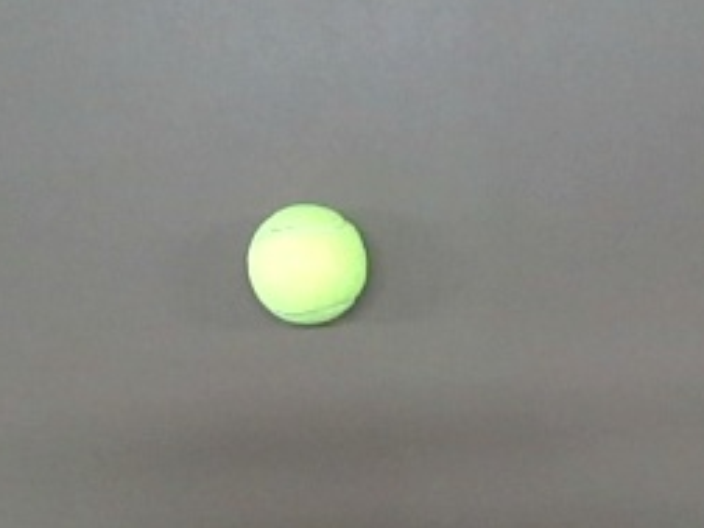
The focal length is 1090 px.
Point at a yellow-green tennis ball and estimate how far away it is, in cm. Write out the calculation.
Location: (305, 264)
Endpoints: (264, 222), (348, 307)
Apparent size = √((348 - 264)² + (307 - 222)²) = 120 px
Actual size ≈ 6.6 cm
Depth = focal length · actual size / apparent size = 1090 · 6.6 / 120 = 60.0 cm
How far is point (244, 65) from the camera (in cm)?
61.5
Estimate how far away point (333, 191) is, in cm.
62.5
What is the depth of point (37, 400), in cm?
64.1
